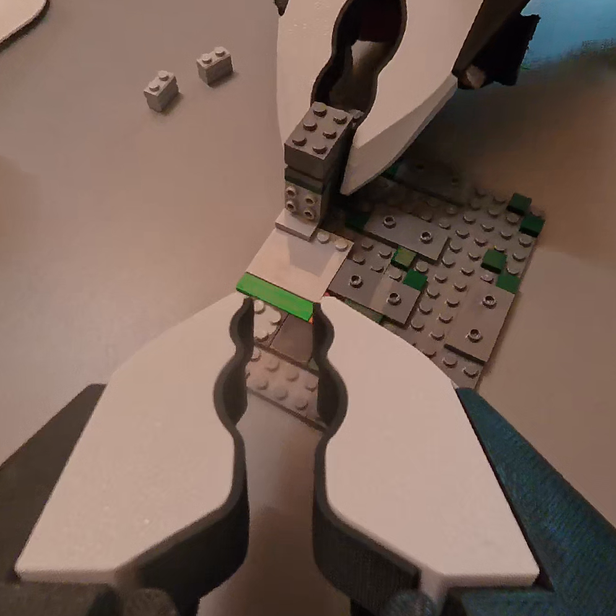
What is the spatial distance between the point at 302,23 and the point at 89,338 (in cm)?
14.3

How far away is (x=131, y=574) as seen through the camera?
0.195 ft

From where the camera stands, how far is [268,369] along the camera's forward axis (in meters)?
0.184

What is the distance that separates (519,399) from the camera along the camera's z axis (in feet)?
0.600

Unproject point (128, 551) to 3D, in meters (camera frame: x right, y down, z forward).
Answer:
(-0.023, 0.032, 0.062)

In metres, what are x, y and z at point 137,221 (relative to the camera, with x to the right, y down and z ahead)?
(-0.074, -0.036, 0.216)

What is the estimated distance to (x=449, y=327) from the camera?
7.64 inches

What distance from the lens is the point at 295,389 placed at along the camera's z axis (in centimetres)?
18.0

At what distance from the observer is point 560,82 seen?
0.857 ft

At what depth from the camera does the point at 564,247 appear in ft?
0.705

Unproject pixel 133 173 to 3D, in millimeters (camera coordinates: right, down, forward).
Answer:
(-80, -60, 228)

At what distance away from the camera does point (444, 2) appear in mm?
179

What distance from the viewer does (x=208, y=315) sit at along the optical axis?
0.115 metres
